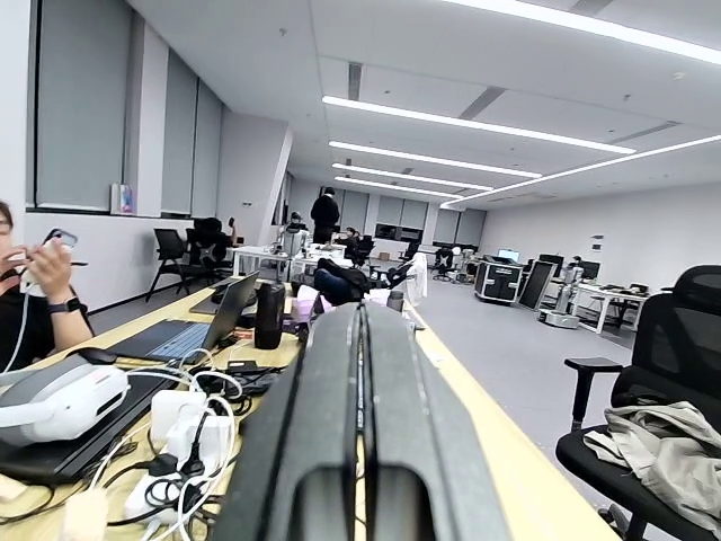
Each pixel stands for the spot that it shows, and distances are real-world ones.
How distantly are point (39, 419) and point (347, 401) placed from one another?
65.7 centimetres

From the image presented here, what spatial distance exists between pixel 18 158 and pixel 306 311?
1.375 meters

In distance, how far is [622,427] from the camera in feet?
4.072

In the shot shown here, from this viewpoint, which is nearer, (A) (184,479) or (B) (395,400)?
(B) (395,400)

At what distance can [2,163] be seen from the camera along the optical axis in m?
1.314

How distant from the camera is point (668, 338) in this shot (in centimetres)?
131.3

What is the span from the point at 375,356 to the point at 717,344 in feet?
5.423

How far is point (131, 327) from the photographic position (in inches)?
45.26

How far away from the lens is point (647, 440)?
114.1 centimetres

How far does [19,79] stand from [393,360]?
2.031 meters

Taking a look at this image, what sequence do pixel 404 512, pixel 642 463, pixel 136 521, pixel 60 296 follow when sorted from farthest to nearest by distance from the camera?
pixel 642 463
pixel 60 296
pixel 136 521
pixel 404 512

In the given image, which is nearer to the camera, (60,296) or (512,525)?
(512,525)

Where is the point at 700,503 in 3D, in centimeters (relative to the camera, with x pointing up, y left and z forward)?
(-57.8, -92.0, 89.5)

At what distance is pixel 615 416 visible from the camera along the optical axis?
1293 millimetres

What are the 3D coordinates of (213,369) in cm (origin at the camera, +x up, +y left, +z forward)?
(-19.5, 35.9, 84.0)

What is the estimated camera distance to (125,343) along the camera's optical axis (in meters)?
0.998

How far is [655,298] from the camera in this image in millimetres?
1374

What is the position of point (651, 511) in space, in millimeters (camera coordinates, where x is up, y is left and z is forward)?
(-627, -826, 951)

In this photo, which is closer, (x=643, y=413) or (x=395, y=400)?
(x=395, y=400)

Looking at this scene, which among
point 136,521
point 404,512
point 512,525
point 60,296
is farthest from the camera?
point 60,296

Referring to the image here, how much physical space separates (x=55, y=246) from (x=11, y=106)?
0.971 meters

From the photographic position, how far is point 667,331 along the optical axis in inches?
51.97

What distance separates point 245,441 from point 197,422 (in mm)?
560
